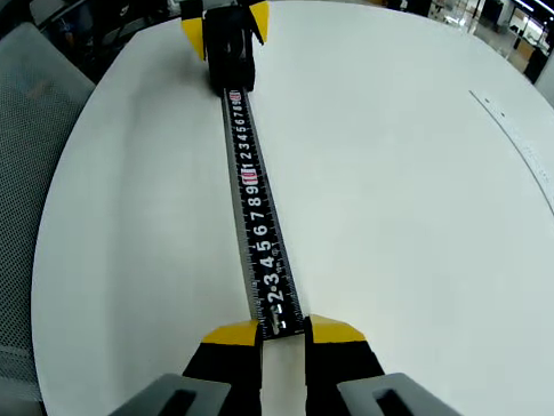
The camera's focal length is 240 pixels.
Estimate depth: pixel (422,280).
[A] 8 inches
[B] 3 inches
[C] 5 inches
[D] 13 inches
C
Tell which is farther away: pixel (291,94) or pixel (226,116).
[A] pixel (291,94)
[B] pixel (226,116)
A
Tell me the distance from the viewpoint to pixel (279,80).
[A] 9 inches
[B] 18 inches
A
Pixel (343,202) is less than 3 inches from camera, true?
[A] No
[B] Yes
A
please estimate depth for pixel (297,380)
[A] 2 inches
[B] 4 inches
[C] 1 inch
B
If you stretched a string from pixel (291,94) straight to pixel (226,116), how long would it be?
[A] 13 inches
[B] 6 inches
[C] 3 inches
C
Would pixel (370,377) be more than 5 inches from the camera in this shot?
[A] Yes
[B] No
B
